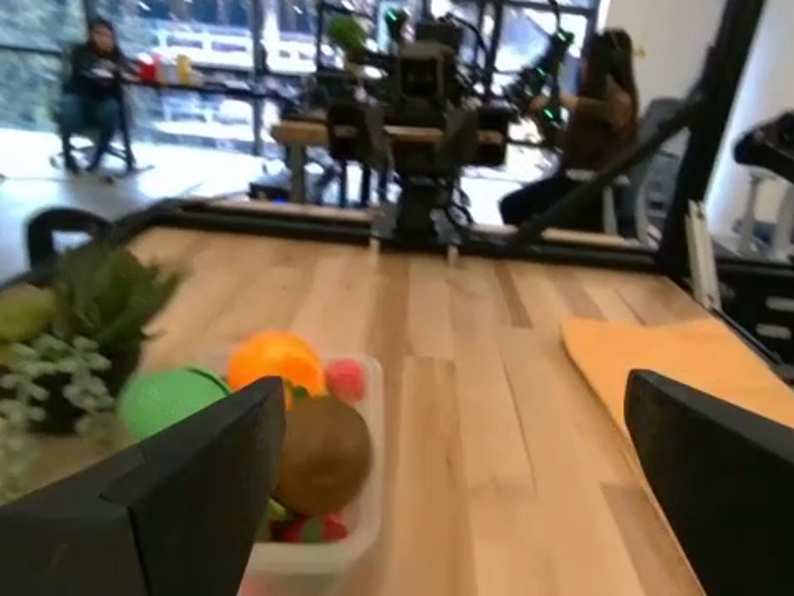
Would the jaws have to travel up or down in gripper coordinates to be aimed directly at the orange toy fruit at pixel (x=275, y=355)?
Down
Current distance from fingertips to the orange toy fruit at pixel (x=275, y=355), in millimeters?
About 191 mm
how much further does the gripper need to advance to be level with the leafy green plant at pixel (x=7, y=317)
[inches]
About 7.8 in
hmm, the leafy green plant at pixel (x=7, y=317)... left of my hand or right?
Left
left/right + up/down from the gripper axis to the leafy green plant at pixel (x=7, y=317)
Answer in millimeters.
Left: 249 mm, down: 61 mm
